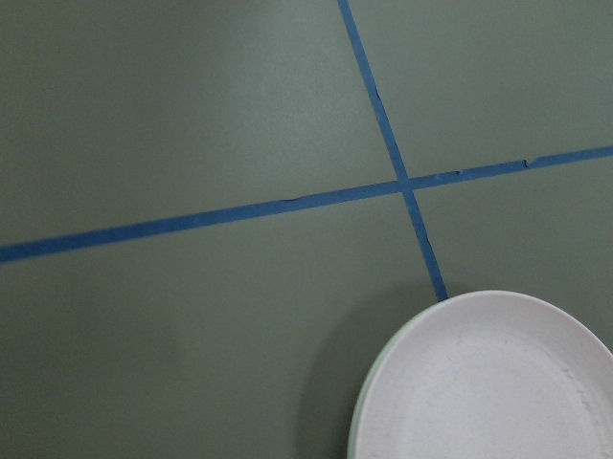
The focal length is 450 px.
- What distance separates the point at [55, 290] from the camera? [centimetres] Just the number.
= 27.8
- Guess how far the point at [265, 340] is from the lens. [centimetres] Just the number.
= 29.7
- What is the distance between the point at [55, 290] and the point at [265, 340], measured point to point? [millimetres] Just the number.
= 136
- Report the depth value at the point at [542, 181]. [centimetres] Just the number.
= 39.9
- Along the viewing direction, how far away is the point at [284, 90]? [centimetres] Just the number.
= 35.8
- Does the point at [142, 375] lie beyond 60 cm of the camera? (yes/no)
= No
